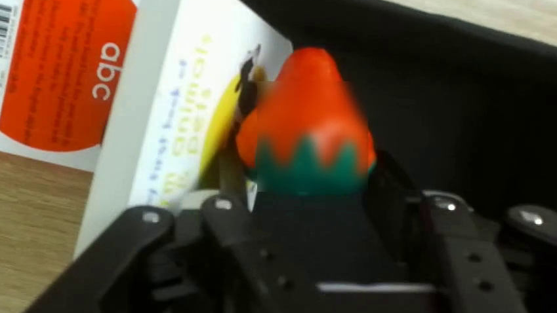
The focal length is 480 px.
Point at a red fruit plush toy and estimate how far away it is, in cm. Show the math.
Location: (316, 114)
Opposite edges: (244, 163), (357, 104)
Size in pixels = sqrt((357 - 244)^2 + (163 - 104)^2) = 127 px
Real size: about 4.0 cm
Depth = focal length * real size / size in pixels = 480 * 4.0 / 127 = 15.1 cm
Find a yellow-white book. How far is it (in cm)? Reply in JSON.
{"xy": [165, 102], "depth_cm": 12.0}
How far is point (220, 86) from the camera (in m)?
0.15
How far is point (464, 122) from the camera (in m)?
0.23
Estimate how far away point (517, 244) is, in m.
0.12
